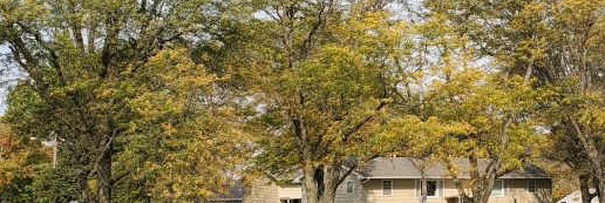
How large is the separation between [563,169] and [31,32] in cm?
3894

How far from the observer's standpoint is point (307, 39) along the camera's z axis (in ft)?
118

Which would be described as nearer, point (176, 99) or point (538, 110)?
point (176, 99)

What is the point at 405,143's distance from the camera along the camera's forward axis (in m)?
34.7

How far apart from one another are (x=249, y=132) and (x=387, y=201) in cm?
3585

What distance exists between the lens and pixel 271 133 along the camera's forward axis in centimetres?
3751

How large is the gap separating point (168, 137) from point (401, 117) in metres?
9.93

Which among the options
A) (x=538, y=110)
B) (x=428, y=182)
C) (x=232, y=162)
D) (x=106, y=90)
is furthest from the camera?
(x=428, y=182)

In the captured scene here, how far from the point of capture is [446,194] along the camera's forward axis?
2887 inches

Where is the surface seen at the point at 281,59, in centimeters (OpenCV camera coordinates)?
(-74, -159, 3556)

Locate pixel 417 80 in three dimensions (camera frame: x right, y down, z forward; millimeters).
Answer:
(4495, -812, 36235)

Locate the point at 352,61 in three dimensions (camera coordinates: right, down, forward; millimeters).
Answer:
(1781, -1417, 33342)

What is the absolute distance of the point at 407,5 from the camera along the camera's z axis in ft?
133

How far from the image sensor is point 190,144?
2792 centimetres

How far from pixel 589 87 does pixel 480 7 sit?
675 cm

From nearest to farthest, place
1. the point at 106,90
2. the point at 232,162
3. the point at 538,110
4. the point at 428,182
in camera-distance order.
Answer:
the point at 106,90 → the point at 232,162 → the point at 538,110 → the point at 428,182

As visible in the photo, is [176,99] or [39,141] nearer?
[176,99]

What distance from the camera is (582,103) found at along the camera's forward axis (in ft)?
136

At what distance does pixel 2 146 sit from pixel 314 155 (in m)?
49.0

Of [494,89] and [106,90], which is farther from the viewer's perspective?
[494,89]

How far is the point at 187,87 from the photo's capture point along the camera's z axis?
28.2m

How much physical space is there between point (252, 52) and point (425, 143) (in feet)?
23.8

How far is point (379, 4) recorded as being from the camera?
38.0 meters
